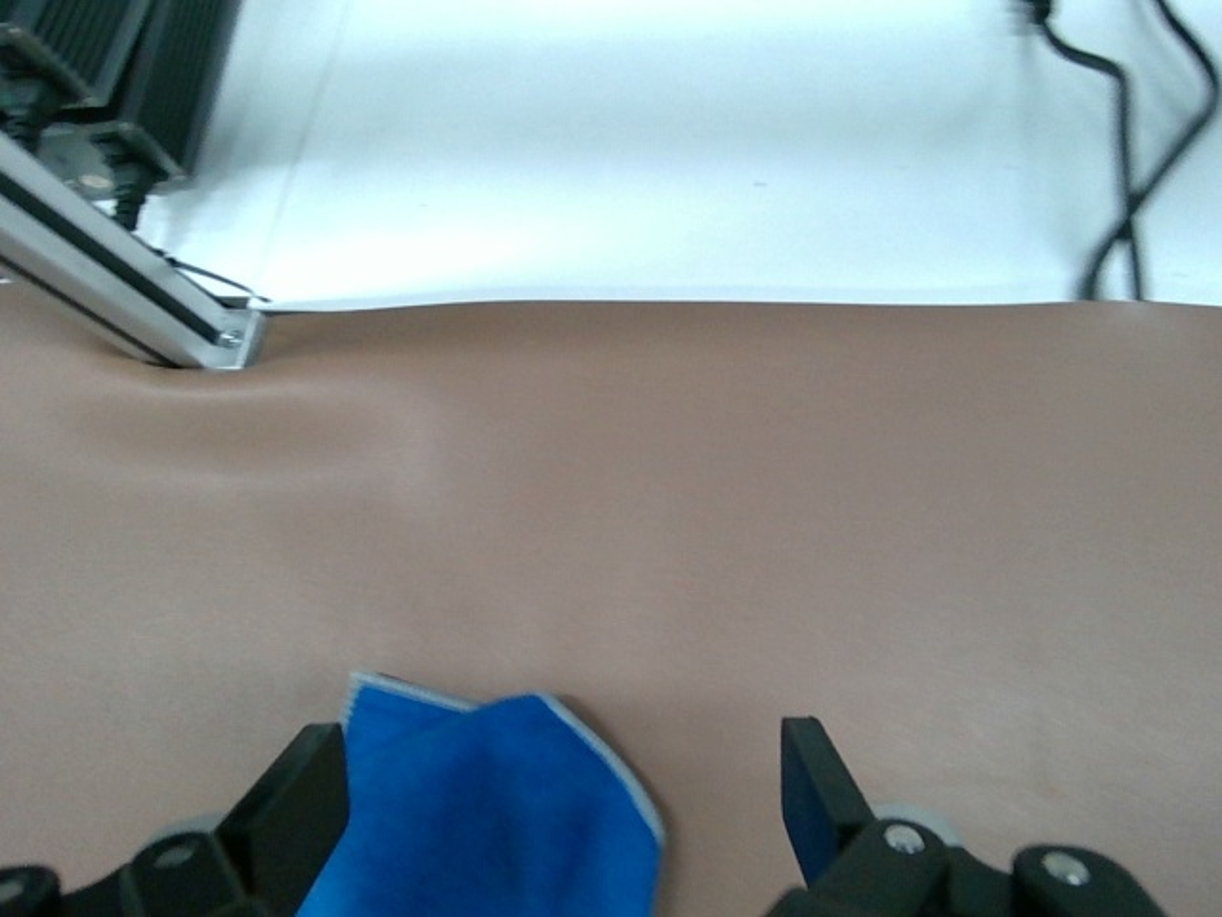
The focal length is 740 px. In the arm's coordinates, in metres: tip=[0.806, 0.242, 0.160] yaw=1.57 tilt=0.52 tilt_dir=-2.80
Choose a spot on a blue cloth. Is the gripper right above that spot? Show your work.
Blue cloth: at (499, 810)
Going straight down, the gripper lands at: (659, 739)
Gap right in the image: about -0.059 m
Gap up in the image: about -0.026 m
Image right, in the arm's axes = (cos(yaw), sin(yaw)) = (cos(1.57), sin(1.57)) = (0.001, 1.000)
Image up, in the arm's axes = (-sin(yaw), cos(yaw)) = (-1.000, 0.001)
Move = gap right * image right + gap up * image up = -0.059 * (0.001, 1.000) + (-0.026) * (-1.000, 0.001) = (0.026, -0.059) m
Target = tip + move = (0.806, 0.242) + (0.026, -0.059) = (0.832, 0.183) m
Distance to move = sqrt(0.026^2 + (-0.059)^2) = 0.064 m
Lined up (within 0.02 m)? 0.064 >= 0.02, so no
